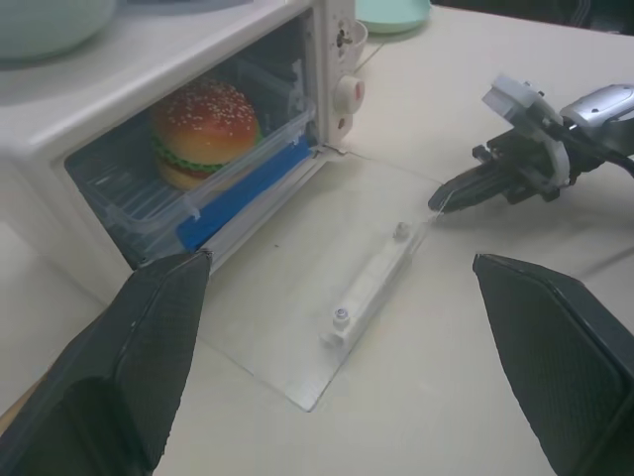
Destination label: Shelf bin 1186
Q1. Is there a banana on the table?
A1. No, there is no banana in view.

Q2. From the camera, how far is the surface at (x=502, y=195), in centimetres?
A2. Around 37.9 centimeters

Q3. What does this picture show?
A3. A robot's wrist camera looks down at a white toaster oven with its clear door open and a burger inside, while another robotic gripper reaches toward the door.

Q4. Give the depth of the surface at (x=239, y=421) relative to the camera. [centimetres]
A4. Around 26.0 centimeters

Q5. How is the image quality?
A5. A bit soft and hazy.

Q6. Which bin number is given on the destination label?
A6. Bin 1186

